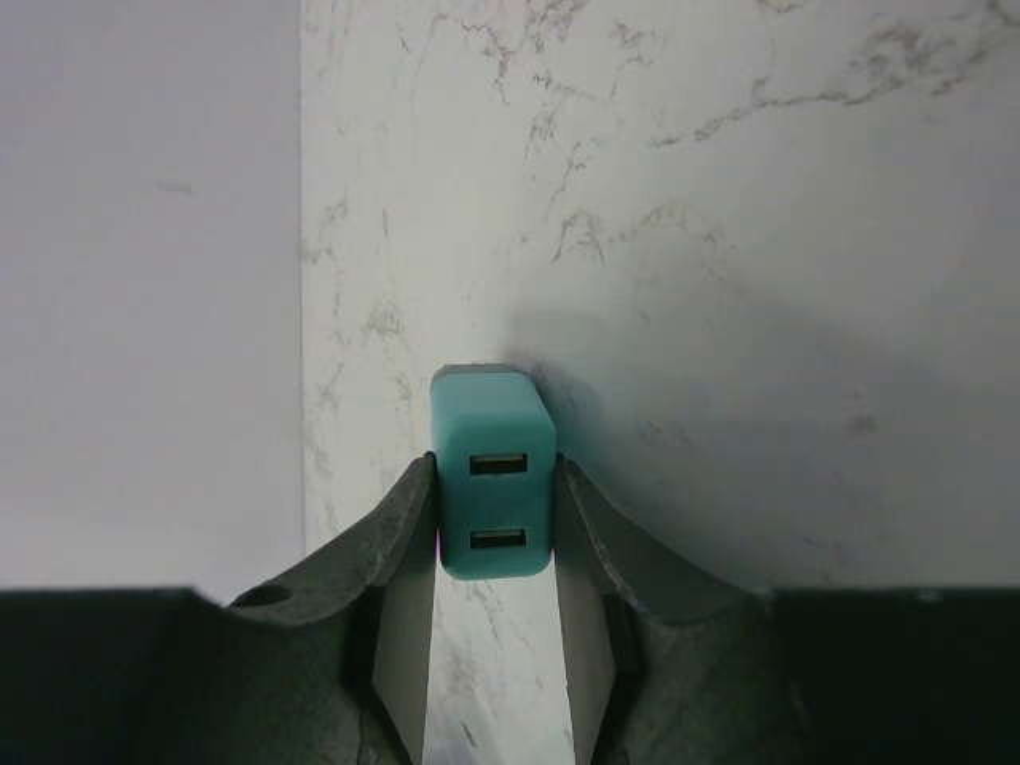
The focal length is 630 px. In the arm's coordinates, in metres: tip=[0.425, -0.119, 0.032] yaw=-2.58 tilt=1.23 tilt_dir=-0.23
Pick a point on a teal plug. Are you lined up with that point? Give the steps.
Teal plug: pixel (493, 418)
Going straight down, the gripper lands at: (571, 460)
Gap right in the picture ~ 0.011 m (as if seen from straight overhead; perspective puts the point's pixel left of the landing spot)
Gap up in the picture ~ 0.016 m
Picture right, in the arm's axes = (cos(yaw), sin(yaw)) = (cos(-2.58), sin(-2.58)) = (-0.846, -0.533)
Picture up, in the arm's axes = (-sin(yaw), cos(yaw)) = (0.533, -0.846)
Move = gap right * picture right + gap up * picture up = 0.011 * (-0.846, -0.533) + 0.016 * (0.533, -0.846) = (-0.001, -0.019) m
Target = tip + move = (0.425, -0.119) + (-0.001, -0.019) = (0.424, -0.138) m
Distance to move = sqrt((-0.001)**2 + (-0.019)**2) = 0.019 m
Lined up (within 0.02 m)? 0.019 < 0.02, so yes
